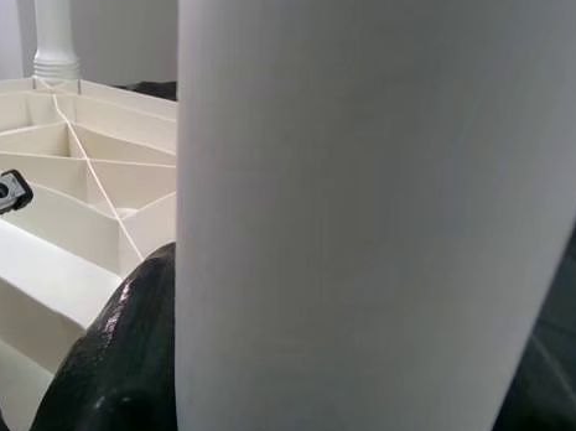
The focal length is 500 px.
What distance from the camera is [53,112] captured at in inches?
18.87

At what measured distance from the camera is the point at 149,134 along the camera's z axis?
416mm

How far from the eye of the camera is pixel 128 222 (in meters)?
0.263

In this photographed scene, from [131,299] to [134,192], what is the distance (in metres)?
0.258

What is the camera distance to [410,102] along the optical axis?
44mm

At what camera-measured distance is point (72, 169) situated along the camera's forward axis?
31.0 centimetres

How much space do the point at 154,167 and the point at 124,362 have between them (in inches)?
10.59

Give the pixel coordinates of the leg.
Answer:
[380, 206]

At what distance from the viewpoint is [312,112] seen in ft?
0.151

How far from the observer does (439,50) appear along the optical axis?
0.043 m

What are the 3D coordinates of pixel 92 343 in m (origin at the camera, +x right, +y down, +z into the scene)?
(-0.024, 0.016, 0.059)

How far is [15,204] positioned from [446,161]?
0.520 feet

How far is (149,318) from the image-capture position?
6.2 centimetres

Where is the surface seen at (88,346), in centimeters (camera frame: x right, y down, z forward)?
(-2.4, 1.6, 5.9)

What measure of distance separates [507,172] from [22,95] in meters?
0.528
